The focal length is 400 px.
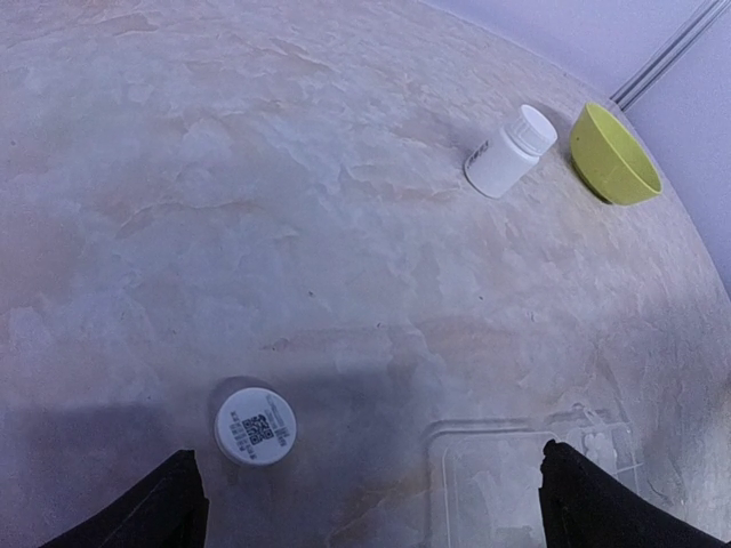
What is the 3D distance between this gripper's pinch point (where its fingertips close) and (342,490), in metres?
0.043

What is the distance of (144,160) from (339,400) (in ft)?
0.433

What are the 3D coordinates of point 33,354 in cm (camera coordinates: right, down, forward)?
(-11.2, 2.7, 10.2)

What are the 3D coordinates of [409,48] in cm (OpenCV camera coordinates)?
(3.8, -20.0, 31.7)

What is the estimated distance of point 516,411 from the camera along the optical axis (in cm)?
17.6

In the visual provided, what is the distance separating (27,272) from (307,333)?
0.112 m

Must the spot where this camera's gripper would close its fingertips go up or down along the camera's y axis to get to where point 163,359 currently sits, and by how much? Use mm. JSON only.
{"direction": "up", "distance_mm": 22}

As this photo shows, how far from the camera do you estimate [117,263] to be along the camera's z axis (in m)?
0.131

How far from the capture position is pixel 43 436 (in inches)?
3.63

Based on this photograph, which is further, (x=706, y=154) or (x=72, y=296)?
(x=706, y=154)

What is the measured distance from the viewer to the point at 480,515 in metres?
0.142

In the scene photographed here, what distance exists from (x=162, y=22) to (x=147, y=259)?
7.19 inches

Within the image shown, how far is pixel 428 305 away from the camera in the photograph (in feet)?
0.605

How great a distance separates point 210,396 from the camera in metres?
0.125

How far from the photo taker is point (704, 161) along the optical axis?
21.46 inches

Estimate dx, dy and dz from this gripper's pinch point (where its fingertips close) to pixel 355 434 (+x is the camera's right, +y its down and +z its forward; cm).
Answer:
(-0.5, 0.8, 4.6)

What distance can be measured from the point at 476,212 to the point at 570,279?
0.270ft

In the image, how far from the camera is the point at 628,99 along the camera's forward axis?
662 millimetres

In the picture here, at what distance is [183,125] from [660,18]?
0.796 metres

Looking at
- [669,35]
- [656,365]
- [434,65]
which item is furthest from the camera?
[669,35]

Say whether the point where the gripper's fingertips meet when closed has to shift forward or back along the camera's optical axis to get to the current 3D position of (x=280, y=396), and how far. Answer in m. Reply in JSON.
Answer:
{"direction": "forward", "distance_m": 0.041}

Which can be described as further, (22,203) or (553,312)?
(553,312)

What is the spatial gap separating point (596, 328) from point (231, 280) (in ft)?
0.737

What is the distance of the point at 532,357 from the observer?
0.646ft

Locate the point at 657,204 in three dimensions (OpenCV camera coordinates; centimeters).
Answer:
(39.2, -9.4, 44.2)

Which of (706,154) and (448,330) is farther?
(706,154)

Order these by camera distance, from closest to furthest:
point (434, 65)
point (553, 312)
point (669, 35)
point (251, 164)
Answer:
1. point (251, 164)
2. point (553, 312)
3. point (434, 65)
4. point (669, 35)
